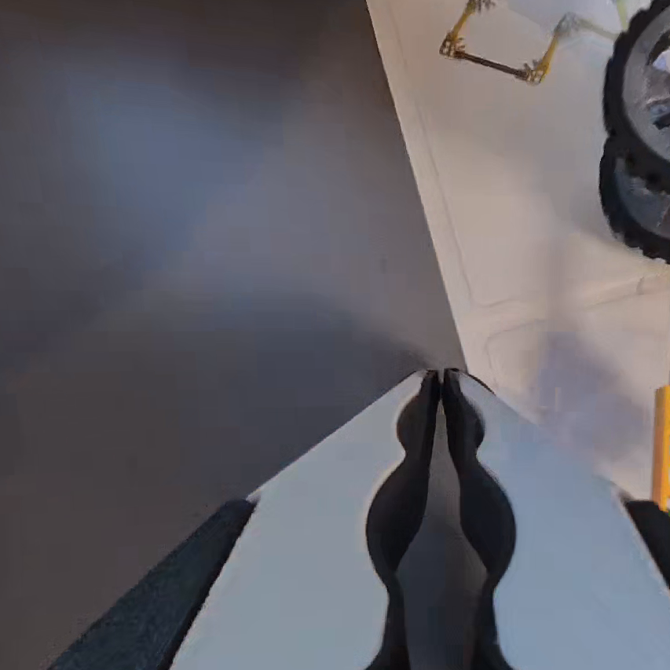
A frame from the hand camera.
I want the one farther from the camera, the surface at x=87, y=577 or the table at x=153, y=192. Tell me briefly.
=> That's the table at x=153, y=192.
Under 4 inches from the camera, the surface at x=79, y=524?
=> no
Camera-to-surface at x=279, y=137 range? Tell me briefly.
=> It's roughly 7.9 inches from the lens.
